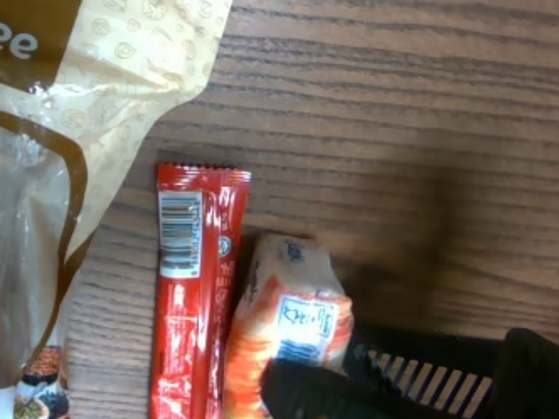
Measure the gap from the fingertips to the red stick pack at pixel (199, 190). 103 mm
